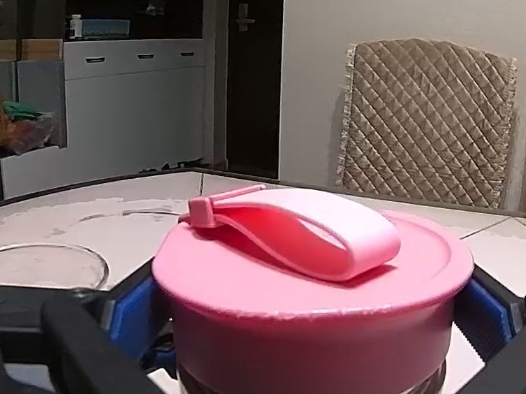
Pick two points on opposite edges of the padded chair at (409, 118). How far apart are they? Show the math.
True span ≈ 41.5 cm
Edge pixels: (342, 111), (512, 130)
Span in pixels = sqrt((512 - 342)^2 + (130 - 111)^2) = 171 px
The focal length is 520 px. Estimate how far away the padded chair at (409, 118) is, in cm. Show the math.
Depth = focal length * true span / span in pixels = 520 * 41.5 / 171 = 126.2 cm
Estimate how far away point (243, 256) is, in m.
0.127
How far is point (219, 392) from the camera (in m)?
0.108
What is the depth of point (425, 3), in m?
1.309
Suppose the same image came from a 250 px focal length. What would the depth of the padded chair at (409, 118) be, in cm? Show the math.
Depth = focal length * true span / span in pixels = 250 * 41.5 / 171 = 60.7 cm
